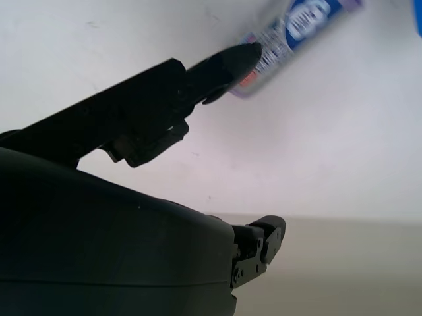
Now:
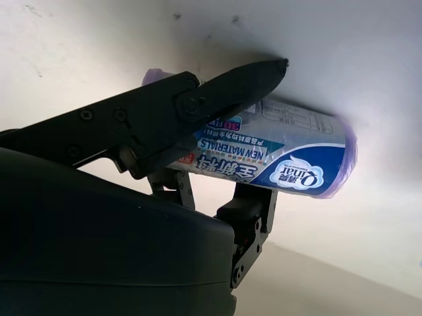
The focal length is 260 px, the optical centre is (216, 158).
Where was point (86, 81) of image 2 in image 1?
[122, 68]
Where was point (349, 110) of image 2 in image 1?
out of view
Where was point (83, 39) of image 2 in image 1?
[117, 24]
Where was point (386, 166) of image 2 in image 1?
[356, 33]
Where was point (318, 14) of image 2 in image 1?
out of view
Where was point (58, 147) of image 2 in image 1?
on the gripper
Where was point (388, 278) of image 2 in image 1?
out of view
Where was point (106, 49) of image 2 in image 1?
[133, 25]
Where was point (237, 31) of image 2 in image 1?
out of view
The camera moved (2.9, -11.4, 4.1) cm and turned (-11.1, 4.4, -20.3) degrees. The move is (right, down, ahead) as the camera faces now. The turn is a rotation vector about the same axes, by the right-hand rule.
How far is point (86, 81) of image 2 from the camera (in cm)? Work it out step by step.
In image 1: (122, 68)
Lens distortion: small
With the camera's turn undone = (122, 68) rotated by (11.1, -4.4, 20.3) degrees = (140, -32)
Shift in y = -32 - 81 = -113 px
Pixels from centre = -32 - 158 = -190 px
Depth = (focal length * move down - pixels from centre * move ahead) / shift = (260 * (-11.4) - (-190) * 4.1) / (-113) = (-2964 - (-779)) / (-113) = -2185 / (-113) = 19.3 cm
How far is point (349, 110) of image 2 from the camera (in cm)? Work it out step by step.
In image 1: out of view, so can't triangulate
Depth by eye ≈ 14.4 cm
